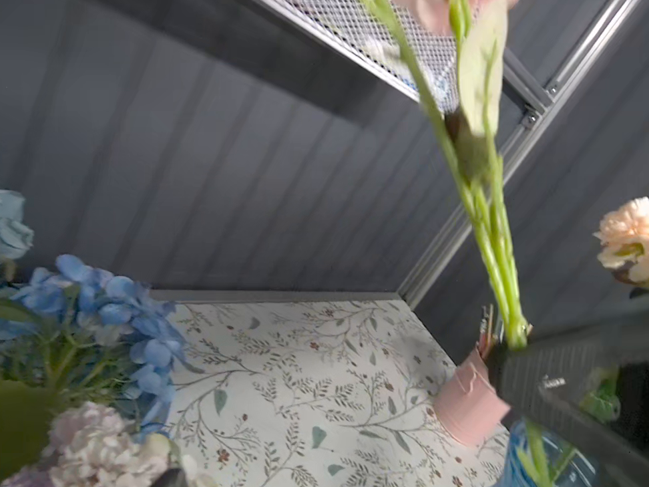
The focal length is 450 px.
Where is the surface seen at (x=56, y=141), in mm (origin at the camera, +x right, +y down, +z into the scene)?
(-236, -86, 440)

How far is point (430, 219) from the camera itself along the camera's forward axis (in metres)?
0.859

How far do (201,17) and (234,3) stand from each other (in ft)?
0.108

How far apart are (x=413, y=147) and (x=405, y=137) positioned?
31 millimetres

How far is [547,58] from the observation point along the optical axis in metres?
0.723

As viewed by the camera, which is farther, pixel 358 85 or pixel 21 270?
pixel 358 85

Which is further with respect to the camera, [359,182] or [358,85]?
[359,182]

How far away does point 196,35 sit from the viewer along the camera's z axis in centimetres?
43.7

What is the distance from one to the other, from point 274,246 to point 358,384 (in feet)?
0.730

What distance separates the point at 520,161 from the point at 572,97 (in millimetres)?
141

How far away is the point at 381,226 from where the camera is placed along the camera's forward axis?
791mm

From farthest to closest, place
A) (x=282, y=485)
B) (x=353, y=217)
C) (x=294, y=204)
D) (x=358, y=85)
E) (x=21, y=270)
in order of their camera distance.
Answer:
(x=353, y=217) > (x=294, y=204) > (x=358, y=85) > (x=21, y=270) > (x=282, y=485)

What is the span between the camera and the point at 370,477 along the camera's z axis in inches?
20.43

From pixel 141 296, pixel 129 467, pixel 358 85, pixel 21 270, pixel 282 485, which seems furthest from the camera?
pixel 358 85

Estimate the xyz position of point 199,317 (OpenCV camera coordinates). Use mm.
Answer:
(-147, 85, 582)

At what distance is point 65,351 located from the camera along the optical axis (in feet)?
1.277

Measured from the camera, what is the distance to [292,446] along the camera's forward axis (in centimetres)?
50.2

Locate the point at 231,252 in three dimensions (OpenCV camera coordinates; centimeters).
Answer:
(-12.1, 1.0, 64.1)

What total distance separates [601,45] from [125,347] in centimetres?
83.4

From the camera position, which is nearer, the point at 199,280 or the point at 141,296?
the point at 141,296

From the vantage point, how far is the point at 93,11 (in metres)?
0.387

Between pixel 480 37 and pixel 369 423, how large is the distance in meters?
0.527

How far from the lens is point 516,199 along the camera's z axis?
829mm
